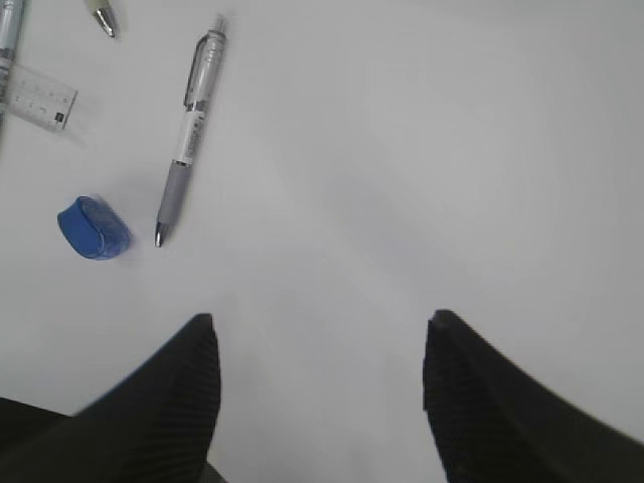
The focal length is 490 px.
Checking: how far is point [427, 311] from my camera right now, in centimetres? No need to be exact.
32 cm

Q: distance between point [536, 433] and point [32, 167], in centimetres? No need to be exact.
34 cm

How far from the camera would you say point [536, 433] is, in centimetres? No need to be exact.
7 cm

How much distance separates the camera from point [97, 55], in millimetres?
317 mm

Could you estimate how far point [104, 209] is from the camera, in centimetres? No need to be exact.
31 cm

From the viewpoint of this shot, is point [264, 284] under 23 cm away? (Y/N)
N

